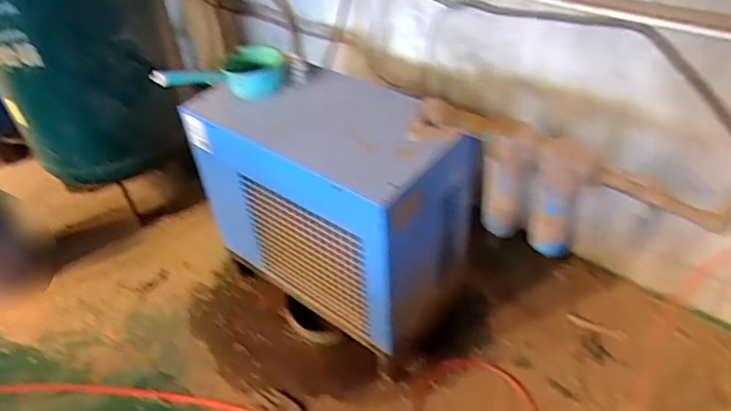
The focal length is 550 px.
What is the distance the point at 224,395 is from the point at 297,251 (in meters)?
0.463

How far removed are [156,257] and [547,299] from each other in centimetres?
132.9

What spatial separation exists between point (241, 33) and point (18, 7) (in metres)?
1.017

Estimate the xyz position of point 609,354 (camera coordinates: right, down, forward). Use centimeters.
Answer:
(68.8, 42.1, 160.3)

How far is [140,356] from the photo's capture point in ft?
5.513

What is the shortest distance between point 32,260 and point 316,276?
1.024m

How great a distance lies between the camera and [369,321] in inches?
55.51

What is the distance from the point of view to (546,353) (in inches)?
63.82

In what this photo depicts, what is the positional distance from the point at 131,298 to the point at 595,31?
162.2 cm

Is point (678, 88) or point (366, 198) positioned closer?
point (366, 198)

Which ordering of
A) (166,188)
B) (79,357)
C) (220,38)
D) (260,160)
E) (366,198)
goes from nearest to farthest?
(366,198) < (260,160) < (79,357) < (166,188) < (220,38)

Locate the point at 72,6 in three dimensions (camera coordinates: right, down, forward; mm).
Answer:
(-860, -584, 1560)

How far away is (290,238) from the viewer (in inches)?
58.43

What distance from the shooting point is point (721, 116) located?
140.3 centimetres

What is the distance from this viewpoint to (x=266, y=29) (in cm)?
219.8

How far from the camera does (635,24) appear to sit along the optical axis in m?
1.339

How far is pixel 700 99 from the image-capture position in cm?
140.2

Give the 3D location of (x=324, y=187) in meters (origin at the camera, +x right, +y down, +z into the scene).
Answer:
(-0.095, -0.041, 1.238)

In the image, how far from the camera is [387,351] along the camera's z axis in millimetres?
1425

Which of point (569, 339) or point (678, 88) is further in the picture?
point (569, 339)

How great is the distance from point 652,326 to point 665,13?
0.877 meters

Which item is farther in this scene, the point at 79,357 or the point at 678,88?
the point at 79,357

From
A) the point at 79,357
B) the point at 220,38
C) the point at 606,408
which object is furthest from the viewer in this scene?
the point at 220,38
